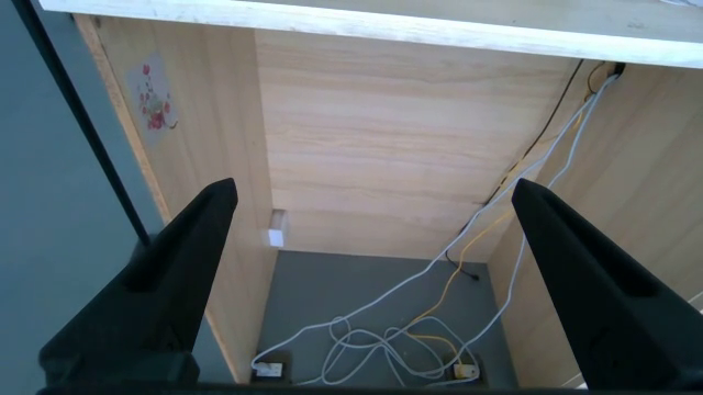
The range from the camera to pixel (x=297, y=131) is 91.6 cm.
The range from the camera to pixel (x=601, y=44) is 26.7 cm.
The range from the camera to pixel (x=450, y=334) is 111.1 cm.
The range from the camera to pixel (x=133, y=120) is 36.1 cm.
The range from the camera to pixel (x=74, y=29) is 31.4 cm.
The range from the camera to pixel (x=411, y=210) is 110.8 cm.
